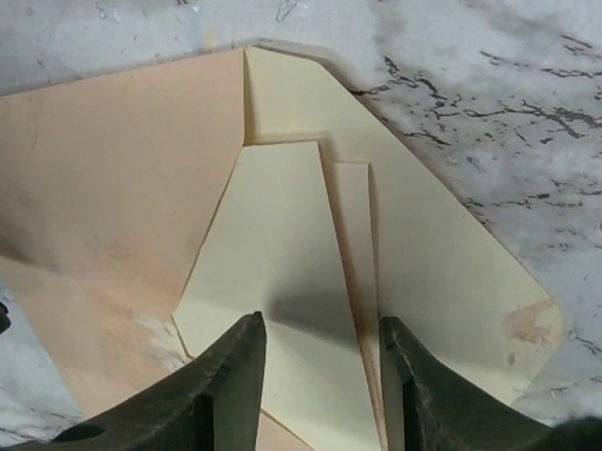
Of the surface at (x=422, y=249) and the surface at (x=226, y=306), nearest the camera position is the surface at (x=422, y=249).
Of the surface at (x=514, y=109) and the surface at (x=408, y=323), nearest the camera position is the surface at (x=514, y=109).
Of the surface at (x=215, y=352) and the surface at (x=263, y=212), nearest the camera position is the surface at (x=215, y=352).
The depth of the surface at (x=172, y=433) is 75 mm.
